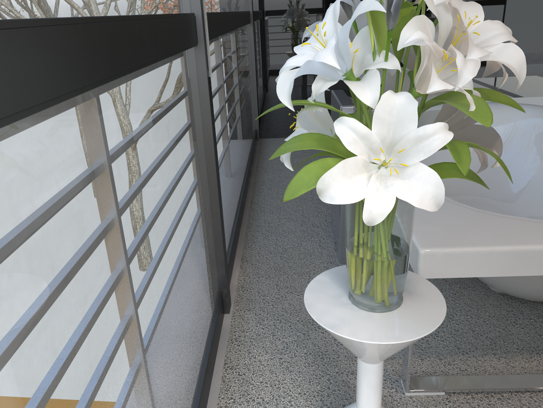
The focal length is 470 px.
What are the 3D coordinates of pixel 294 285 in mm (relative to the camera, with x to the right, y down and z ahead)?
(95, 363, 1985)

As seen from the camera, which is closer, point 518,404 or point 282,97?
point 282,97

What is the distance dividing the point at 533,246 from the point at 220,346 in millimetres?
1034

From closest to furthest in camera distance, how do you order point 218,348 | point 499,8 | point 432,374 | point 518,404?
point 518,404 → point 432,374 → point 218,348 → point 499,8

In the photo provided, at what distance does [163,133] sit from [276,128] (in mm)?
2819

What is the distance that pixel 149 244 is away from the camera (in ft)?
27.7

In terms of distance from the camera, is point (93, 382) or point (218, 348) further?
point (93, 382)

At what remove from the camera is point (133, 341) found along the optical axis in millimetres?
2982

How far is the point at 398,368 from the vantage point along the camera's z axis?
4.93 ft

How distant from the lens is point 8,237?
356cm

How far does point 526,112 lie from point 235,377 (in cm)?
225

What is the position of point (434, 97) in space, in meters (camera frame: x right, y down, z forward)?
(0.33, -0.21, 0.97)

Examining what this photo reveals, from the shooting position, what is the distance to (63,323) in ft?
5.97

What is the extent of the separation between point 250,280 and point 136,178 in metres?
6.50

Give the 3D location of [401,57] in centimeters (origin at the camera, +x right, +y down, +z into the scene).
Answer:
(24, -26, 86)

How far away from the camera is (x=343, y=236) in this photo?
82.0 inches

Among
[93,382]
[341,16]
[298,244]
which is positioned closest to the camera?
[341,16]

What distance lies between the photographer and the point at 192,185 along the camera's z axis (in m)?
2.46

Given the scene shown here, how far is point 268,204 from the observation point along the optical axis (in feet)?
9.28

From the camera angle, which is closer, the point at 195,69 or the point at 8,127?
the point at 195,69

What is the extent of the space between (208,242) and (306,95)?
90.0 inches

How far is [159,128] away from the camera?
1473 mm

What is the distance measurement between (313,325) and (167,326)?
1.13 m
